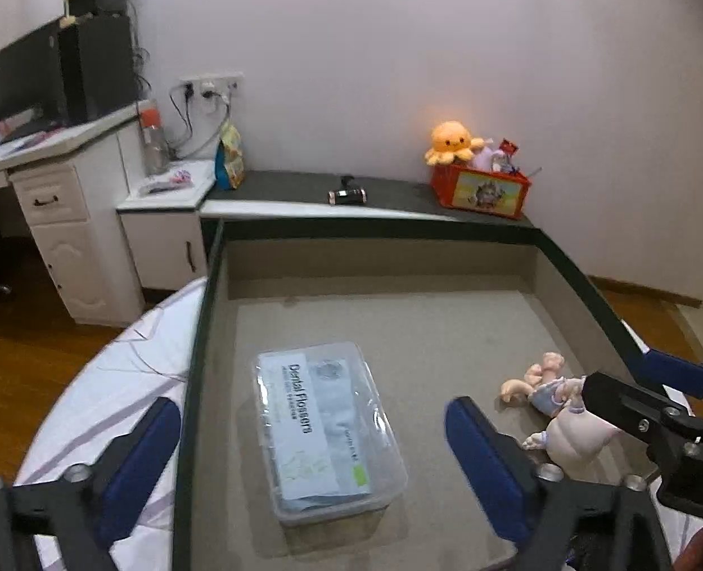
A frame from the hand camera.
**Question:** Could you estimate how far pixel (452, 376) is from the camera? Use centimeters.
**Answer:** 21.1 centimetres

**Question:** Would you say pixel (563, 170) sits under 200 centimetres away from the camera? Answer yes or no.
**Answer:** Yes

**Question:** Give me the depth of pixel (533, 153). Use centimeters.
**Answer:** 122.3 centimetres

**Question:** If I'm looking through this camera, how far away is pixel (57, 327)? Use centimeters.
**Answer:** 99.6 centimetres

